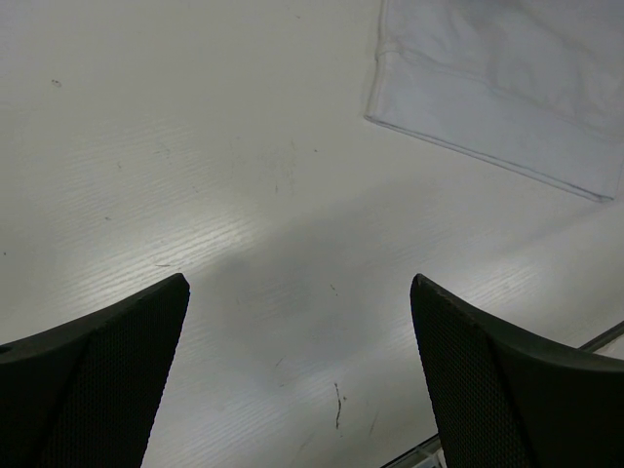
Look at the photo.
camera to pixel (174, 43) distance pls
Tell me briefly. Pixel (174, 43) sits about 0.328 metres away.
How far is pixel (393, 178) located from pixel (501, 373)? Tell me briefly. My estimate is 0.302 metres.
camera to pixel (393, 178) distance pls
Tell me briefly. Looks like 0.364 metres.
